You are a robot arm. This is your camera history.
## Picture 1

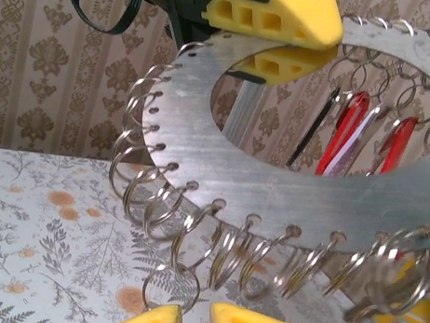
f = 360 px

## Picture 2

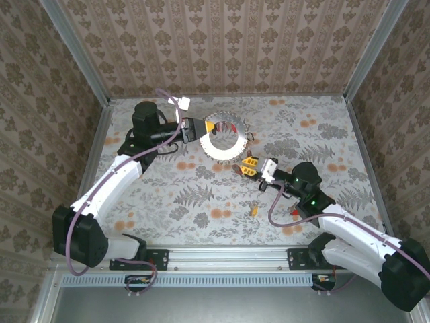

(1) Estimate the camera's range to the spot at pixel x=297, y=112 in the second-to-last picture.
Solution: 81.4 centimeters
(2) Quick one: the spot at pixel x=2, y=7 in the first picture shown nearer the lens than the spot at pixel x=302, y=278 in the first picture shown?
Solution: No
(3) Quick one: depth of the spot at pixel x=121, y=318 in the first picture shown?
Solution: 39.2 centimeters
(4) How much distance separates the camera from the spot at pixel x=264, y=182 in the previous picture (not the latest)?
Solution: 11.2 centimeters
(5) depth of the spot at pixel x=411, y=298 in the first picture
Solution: 9.8 centimeters
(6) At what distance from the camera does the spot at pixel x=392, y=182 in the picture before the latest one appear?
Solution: 10.8 centimeters
